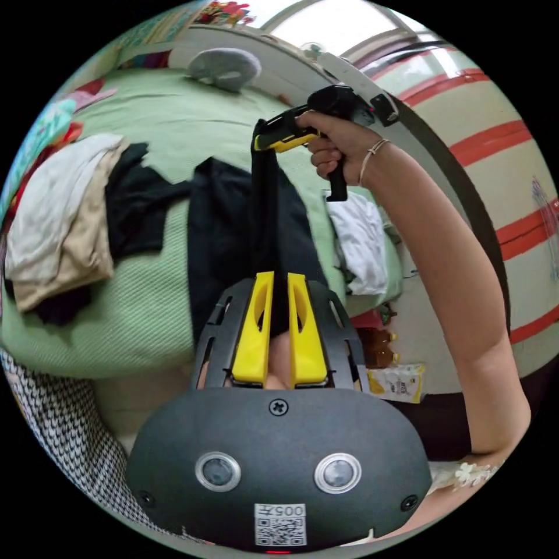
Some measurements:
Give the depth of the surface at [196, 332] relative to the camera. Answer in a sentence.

Its depth is about 26.9 centimetres.

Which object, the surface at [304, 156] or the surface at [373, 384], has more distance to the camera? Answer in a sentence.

It would be the surface at [373, 384].

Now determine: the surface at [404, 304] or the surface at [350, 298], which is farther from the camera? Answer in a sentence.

That would be the surface at [404, 304].

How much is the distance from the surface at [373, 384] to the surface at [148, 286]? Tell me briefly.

Approximately 172.1 centimetres.

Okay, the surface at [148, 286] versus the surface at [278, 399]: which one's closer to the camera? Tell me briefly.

Looks like the surface at [278, 399].

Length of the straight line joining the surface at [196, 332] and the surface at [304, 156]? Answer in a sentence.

That's roughly 80.9 centimetres.

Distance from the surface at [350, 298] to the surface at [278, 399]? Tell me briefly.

About 55.1 centimetres.

